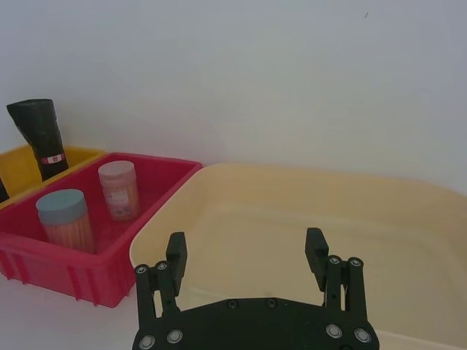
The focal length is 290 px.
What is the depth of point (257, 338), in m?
0.10
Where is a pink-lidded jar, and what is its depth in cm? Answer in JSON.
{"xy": [117, 175], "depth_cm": 39.1}
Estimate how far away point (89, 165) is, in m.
0.45
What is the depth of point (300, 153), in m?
0.42
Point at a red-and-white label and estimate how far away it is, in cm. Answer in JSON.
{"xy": [57, 158], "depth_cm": 45.9}
